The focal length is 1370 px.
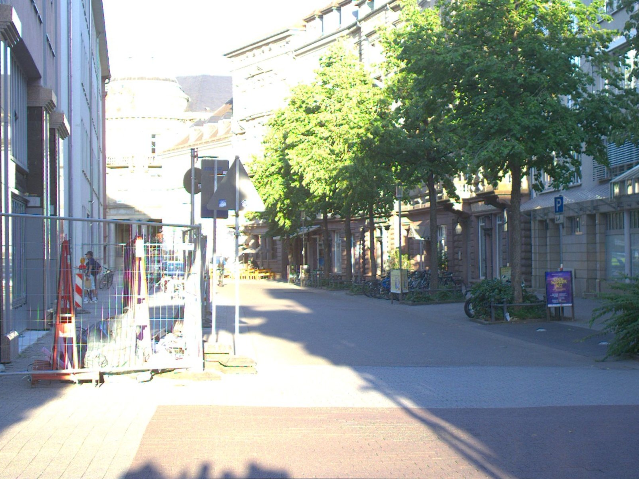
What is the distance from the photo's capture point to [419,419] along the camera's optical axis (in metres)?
13.5

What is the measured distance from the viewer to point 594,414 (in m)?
13.9

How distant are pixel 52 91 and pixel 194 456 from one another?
21.6m

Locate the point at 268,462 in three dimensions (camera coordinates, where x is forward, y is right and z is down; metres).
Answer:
(10.69, -0.40, 1.73)

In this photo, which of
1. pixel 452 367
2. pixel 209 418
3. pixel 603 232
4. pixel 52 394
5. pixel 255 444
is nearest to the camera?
pixel 255 444

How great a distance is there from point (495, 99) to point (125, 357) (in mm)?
22462

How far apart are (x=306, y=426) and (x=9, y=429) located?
2.68m

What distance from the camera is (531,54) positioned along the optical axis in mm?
34707

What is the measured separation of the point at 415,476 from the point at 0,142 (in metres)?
12.8

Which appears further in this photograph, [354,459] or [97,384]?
[97,384]

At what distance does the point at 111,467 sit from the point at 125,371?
22.6ft

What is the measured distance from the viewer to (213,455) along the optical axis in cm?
1090

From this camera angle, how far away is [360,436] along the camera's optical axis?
39.9 ft

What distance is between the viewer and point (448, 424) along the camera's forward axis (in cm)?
1300

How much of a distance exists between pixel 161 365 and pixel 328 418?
4.30 m

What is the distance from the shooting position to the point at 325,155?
6317cm

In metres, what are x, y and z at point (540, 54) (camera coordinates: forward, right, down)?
(35.23, 5.68, -4.74)

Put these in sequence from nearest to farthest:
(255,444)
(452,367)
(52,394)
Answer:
(255,444), (52,394), (452,367)

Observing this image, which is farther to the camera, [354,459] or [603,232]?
[603,232]

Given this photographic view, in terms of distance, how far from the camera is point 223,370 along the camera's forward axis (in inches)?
744

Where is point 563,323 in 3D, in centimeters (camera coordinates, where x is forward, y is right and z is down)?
(3360, 597, 203)

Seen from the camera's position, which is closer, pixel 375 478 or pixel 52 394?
pixel 375 478

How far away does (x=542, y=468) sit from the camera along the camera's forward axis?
10.3 m
